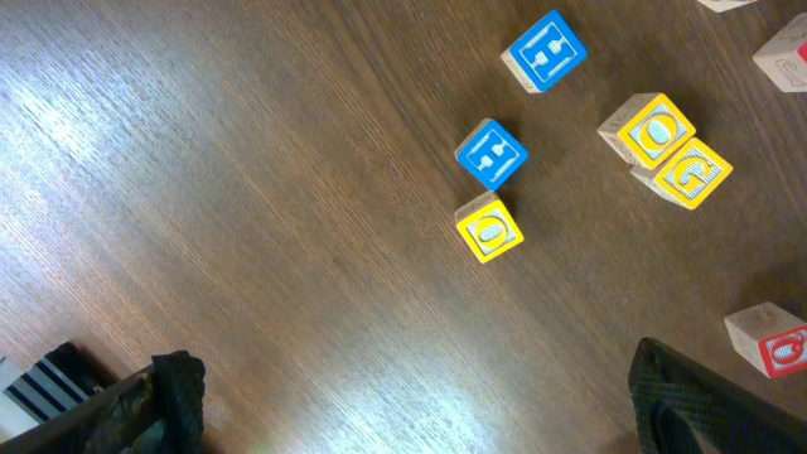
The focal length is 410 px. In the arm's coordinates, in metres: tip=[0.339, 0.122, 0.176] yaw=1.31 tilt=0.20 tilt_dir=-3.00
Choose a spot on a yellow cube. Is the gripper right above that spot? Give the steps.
Yellow cube: pixel (491, 230)
Going straight down, the gripper lands at: (425, 204)
Error right in the image ≈ 0.039 m
Error up in the image ≈ -0.008 m
Image right, in the arm's axes = (cos(yaw), sin(yaw)) = (cos(1.31), sin(1.31)) = (0.258, 0.966)
Image up, in the arm's axes = (-sin(yaw), cos(yaw)) = (-0.966, 0.258)
Move = error right × image right + error up × image up = 0.039 × (0.258, 0.966) + (-0.008) × (-0.966, 0.258) = (0.018, 0.036) m
Target = tip + move = (0.339, 0.122) + (0.018, 0.036) = (0.357, 0.158) m
Length of the move = √(0.018² + 0.036²) = 0.040 m
Lined up (within 0.02 m)? 0.040 ≥ 0.02, so no
